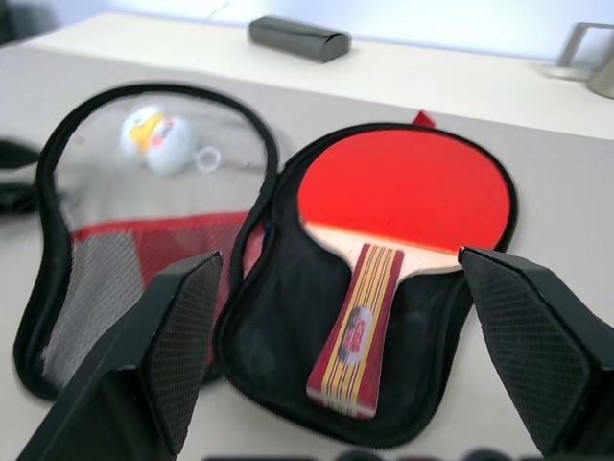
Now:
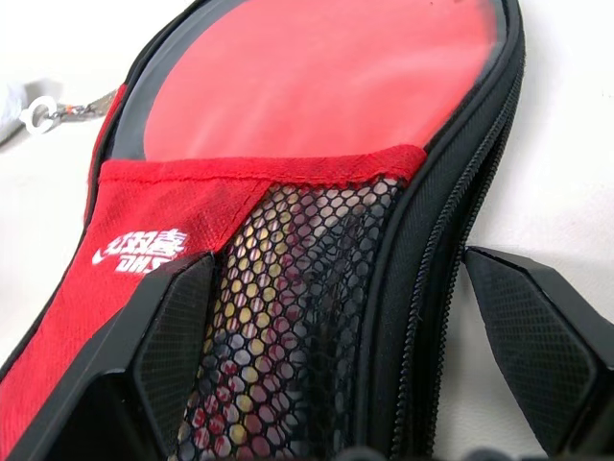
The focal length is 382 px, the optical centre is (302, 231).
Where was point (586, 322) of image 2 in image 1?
on the gripper
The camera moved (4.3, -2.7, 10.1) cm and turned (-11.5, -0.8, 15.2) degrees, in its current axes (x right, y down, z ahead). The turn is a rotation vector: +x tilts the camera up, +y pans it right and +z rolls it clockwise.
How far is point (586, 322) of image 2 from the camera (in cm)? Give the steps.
Match in image 1: it moves with the camera, so can't triangulate
Depth ≈ 6.4 cm
